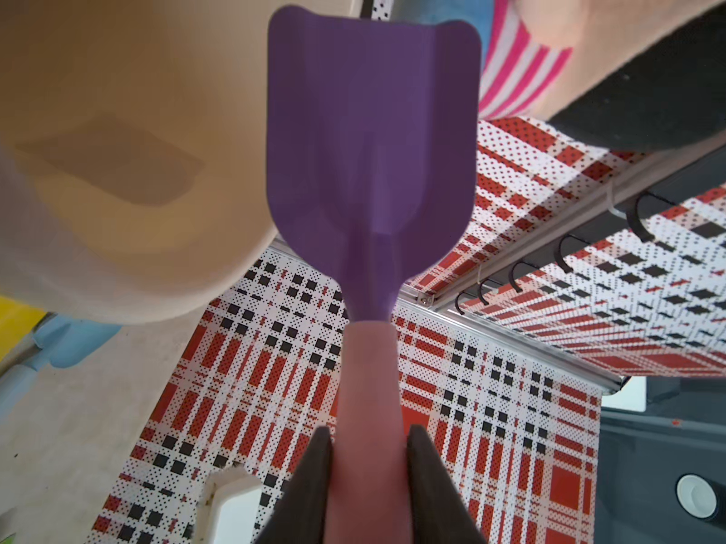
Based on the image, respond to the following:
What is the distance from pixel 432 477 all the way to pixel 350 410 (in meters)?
0.024

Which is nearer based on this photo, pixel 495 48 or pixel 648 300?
pixel 495 48

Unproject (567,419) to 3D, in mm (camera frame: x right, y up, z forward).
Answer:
(488, -330, 726)

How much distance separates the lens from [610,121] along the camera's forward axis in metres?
0.144

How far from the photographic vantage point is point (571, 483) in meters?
0.686

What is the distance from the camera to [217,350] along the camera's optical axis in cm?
65.5

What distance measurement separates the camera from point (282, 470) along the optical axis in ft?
1.991

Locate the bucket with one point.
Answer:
(92,141)

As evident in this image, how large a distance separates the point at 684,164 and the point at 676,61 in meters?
0.148

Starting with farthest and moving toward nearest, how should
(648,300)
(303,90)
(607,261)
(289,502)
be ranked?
(648,300), (607,261), (303,90), (289,502)

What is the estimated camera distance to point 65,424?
1.134 ft

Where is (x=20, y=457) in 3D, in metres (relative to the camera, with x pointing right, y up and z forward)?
(-0.331, -0.168, 0.302)

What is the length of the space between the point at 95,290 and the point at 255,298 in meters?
0.654

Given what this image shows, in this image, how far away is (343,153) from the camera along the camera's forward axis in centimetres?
10.3

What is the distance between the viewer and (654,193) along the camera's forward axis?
0.781 feet

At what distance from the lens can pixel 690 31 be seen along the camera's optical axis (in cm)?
10.8

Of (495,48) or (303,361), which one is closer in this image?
(495,48)

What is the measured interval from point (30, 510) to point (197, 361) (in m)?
0.310
